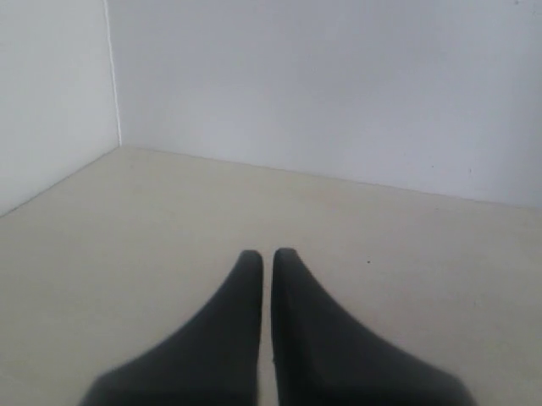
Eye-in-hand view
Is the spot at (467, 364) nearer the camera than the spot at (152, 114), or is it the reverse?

The spot at (467, 364).

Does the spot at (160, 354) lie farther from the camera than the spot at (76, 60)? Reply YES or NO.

NO.

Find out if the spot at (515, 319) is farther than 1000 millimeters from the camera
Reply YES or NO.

NO.

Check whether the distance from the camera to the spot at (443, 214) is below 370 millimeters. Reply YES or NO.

NO.

